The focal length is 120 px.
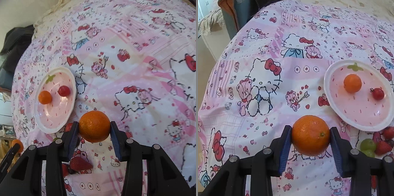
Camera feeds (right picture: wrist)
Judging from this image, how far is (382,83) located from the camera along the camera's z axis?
10.09 inches

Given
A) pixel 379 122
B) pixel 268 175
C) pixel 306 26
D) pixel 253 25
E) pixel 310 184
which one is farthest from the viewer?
pixel 306 26

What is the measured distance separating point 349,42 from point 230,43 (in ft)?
1.282

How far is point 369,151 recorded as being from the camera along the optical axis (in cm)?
16.0

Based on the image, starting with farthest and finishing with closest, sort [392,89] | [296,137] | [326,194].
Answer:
[392,89] > [326,194] > [296,137]

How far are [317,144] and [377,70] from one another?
29.7cm

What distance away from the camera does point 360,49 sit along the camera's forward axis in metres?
0.326

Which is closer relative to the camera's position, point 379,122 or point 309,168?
point 309,168

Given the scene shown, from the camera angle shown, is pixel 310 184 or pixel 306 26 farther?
pixel 306 26

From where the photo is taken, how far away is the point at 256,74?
24.7 centimetres

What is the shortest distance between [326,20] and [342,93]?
0.371 metres

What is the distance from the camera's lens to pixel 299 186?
0.152 m

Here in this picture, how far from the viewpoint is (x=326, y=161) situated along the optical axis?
17.8 centimetres

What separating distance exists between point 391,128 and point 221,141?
0.342m

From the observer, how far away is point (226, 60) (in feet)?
0.853

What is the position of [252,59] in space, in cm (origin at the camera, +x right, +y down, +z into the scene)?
(-10.9, -9.5, 26.2)

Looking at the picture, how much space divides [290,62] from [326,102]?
128 millimetres

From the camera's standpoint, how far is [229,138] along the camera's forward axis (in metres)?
0.170

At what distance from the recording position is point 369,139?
0.597 ft

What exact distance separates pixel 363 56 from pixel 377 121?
0.211 meters

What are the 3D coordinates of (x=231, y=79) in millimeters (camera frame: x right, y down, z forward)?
(-156, -43, 244)

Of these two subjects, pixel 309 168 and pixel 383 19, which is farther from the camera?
pixel 383 19

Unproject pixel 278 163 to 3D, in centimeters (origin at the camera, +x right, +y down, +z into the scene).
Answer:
(-1.3, 4.3, 6.8)
